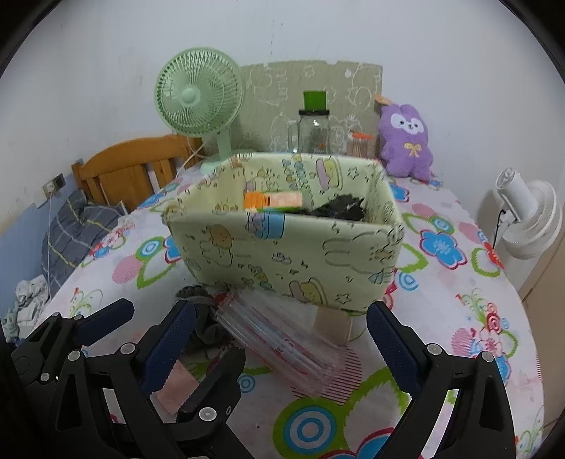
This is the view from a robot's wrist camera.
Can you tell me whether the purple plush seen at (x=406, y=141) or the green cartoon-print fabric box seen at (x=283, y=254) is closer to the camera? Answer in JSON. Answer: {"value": "green cartoon-print fabric box"}
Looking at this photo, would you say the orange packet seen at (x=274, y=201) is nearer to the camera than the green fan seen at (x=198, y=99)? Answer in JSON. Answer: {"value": true}
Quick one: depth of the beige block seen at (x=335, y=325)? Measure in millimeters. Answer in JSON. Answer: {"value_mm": 170}
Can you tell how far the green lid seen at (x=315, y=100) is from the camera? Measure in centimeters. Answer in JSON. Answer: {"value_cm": 39.8}
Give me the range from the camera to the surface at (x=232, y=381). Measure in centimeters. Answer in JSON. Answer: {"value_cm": 8.4}
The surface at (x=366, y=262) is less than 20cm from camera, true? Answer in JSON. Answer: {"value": true}
